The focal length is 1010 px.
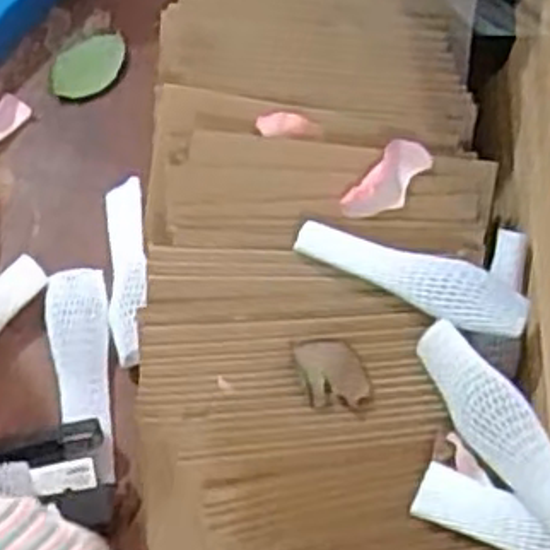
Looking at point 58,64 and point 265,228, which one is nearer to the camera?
point 265,228

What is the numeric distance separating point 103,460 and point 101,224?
12.6 centimetres

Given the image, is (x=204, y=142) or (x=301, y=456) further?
(x=204, y=142)

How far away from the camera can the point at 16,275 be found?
0.471 m

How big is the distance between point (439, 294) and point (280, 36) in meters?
0.162

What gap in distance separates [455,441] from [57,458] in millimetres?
168

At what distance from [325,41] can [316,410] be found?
0.618 ft

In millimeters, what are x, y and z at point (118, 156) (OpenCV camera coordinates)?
(-83, -63, 533)

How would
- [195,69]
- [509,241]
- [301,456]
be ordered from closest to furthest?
[301,456] < [509,241] < [195,69]

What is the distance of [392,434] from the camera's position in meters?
0.405

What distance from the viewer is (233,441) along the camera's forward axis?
403mm

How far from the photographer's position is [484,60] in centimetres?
50.4

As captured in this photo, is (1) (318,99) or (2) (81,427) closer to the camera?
(2) (81,427)

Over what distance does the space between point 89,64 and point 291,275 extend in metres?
0.183

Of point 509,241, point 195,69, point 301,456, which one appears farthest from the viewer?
point 195,69

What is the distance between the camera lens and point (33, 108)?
1.744ft

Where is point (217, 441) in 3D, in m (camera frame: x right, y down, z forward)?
(-0.023, 0.067, 0.404)

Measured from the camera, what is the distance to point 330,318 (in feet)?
1.407

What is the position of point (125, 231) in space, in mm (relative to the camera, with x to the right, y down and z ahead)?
(-74, -22, 496)

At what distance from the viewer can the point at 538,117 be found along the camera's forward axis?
42.1 centimetres

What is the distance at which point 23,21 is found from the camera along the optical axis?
55.5 cm

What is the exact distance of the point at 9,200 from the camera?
1.671 ft

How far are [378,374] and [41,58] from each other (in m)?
0.263
